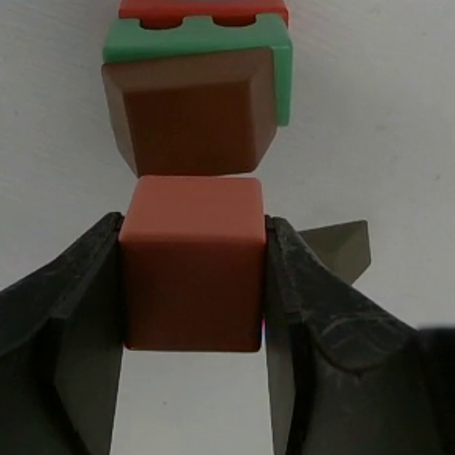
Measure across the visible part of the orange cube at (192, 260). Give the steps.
Actual size ≈ 3.8 cm
Endpoints: (192, 178), (192, 351)
Apparent size = 351 - 178 = 173 px
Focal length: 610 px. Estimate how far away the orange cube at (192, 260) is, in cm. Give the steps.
Depth = focal length · actual size / apparent size = 610 · 3.8 / 173 = 13.4 cm
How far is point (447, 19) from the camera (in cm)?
24.8
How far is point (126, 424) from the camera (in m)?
0.376
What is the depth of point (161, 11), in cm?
21.3
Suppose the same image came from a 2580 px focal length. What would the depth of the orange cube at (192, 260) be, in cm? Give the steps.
Depth = focal length · actual size / apparent size = 2580 · 3.8 / 173 = 56.7 cm
